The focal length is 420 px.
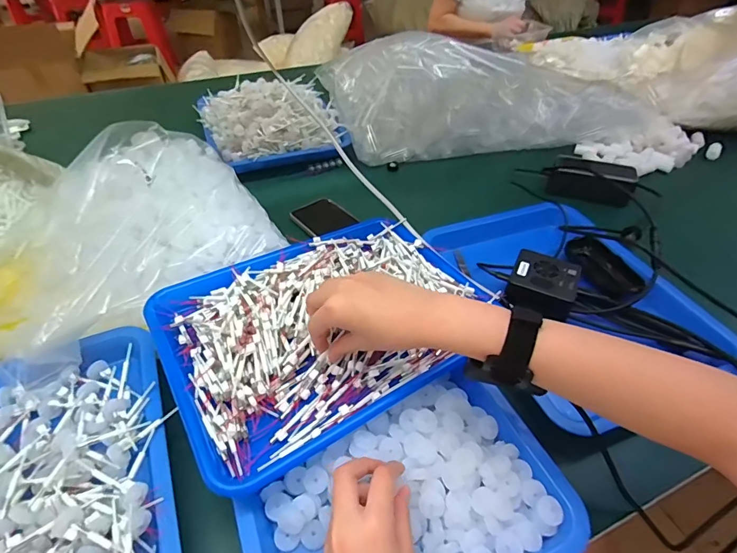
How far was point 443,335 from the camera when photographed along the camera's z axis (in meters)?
0.331

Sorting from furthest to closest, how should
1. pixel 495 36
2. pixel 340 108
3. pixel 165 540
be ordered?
pixel 495 36, pixel 340 108, pixel 165 540

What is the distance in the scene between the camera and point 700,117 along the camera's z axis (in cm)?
88.0

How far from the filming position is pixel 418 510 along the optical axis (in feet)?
1.153

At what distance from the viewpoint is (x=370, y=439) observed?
0.375 meters

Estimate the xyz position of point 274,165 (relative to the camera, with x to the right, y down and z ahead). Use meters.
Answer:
(-0.171, -0.200, 0.759)

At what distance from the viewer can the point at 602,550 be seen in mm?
486

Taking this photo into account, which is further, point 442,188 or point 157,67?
point 157,67

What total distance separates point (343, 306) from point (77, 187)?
1.353 feet

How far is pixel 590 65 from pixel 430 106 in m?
0.660

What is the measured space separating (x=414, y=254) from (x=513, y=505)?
11.34 inches

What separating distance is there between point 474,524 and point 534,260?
1.043 ft

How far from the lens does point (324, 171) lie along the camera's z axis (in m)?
0.780

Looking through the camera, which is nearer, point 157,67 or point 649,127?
point 649,127

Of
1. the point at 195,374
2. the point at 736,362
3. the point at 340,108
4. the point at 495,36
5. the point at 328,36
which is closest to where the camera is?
the point at 195,374

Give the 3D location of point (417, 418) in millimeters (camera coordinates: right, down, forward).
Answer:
(45, 132, 390)

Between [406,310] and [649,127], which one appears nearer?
[406,310]

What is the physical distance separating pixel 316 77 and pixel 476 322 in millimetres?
875

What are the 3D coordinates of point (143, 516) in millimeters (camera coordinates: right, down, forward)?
(-181, 193, 337)

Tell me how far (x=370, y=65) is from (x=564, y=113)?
0.391m

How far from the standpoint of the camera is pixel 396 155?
792 millimetres

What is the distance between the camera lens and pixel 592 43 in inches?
45.87

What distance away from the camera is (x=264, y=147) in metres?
0.762
